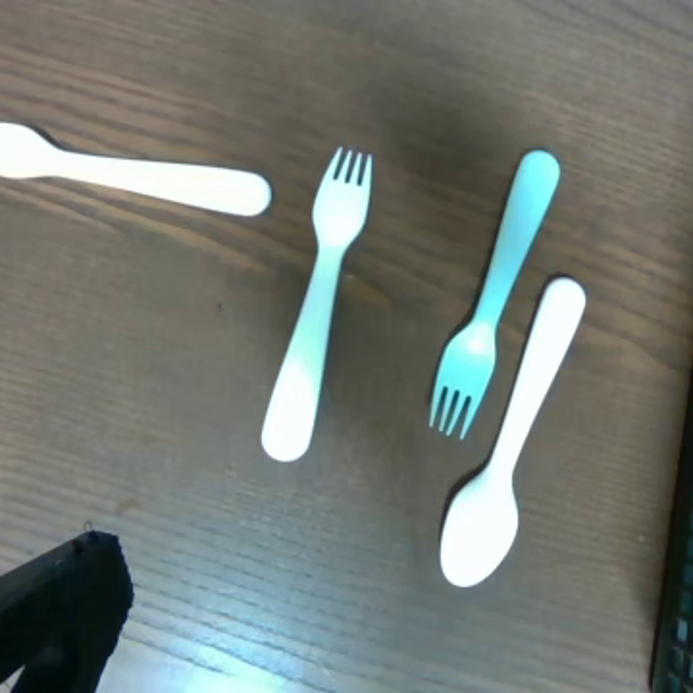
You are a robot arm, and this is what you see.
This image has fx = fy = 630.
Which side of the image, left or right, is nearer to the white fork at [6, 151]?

Left

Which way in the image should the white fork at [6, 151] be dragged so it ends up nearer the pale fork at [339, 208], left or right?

Right

